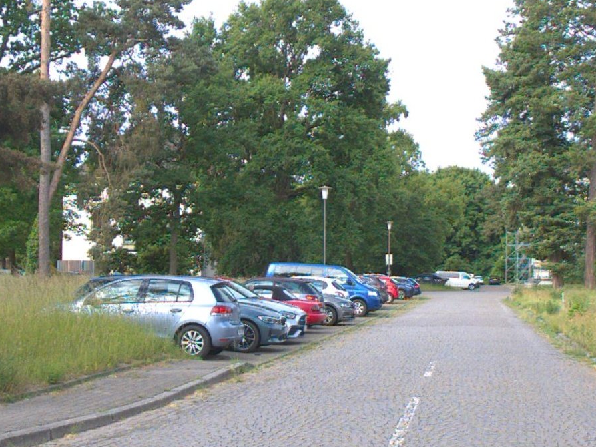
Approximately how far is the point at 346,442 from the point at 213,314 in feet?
31.7

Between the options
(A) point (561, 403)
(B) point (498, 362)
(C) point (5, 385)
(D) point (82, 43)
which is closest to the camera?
(C) point (5, 385)

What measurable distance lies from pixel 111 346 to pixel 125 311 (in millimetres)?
2052

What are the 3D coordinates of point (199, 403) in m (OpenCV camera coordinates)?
(-1.25, 2.17, 13.56)

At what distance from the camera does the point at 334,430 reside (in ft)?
35.1

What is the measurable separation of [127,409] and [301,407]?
2122mm

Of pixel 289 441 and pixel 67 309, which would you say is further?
pixel 67 309

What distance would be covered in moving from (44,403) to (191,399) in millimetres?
2202

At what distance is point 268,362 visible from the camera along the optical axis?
1980 centimetres

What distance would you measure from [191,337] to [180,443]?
934 centimetres

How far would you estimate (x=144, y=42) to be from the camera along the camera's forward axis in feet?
224

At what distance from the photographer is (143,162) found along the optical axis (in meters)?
71.2

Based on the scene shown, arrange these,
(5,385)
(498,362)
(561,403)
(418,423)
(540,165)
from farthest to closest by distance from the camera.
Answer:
(540,165) > (498,362) > (561,403) > (5,385) > (418,423)

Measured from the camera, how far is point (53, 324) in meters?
15.2

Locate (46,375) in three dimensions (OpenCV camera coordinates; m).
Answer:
(-3.18, 1.84, 13.46)

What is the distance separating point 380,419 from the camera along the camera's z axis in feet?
38.0

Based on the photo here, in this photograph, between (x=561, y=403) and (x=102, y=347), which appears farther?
(x=102, y=347)

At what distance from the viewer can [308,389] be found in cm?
1482

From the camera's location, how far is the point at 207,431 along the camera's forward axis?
10929mm

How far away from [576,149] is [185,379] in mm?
67764

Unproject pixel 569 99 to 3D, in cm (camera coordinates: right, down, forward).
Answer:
(1919, -839, 7767)

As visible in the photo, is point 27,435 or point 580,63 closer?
point 27,435

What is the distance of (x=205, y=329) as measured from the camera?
19625mm
